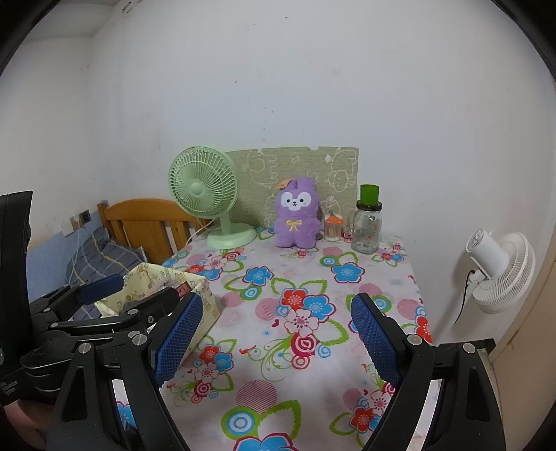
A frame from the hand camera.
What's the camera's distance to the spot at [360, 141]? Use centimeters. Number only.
56.3

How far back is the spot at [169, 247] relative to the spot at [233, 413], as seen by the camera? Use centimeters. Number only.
78.7

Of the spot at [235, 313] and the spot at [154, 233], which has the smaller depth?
spot at [235, 313]

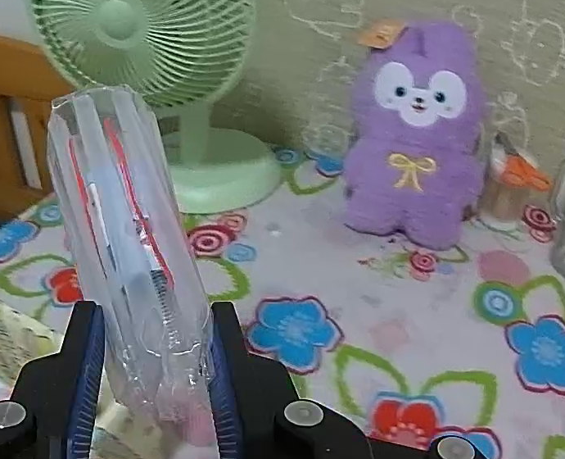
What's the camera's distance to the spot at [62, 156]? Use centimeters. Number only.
13.6

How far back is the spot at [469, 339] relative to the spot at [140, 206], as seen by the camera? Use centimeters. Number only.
25.8

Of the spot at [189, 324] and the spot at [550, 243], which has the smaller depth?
spot at [189, 324]

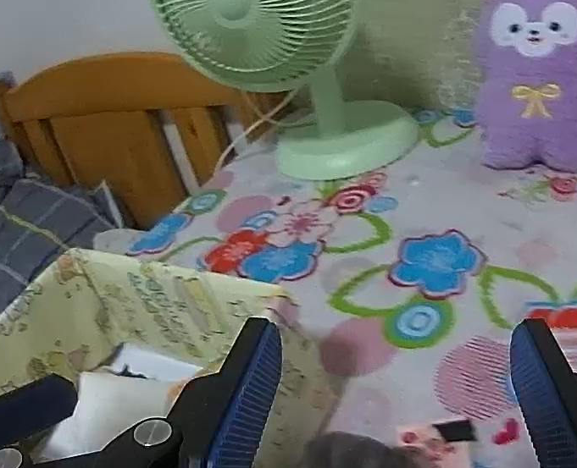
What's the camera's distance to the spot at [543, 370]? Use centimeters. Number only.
9.0

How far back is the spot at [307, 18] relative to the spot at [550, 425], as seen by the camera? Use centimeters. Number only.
33.8

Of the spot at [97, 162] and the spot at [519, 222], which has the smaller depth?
spot at [519, 222]

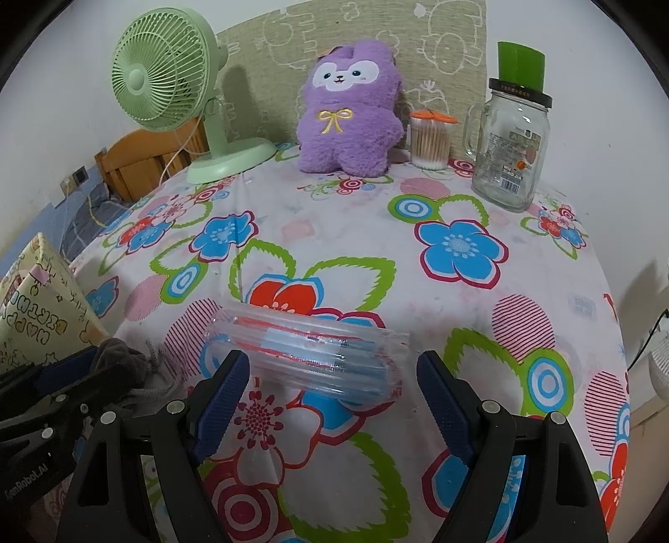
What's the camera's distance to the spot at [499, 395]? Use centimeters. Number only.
10.9

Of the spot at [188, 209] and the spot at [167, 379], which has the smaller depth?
spot at [167, 379]

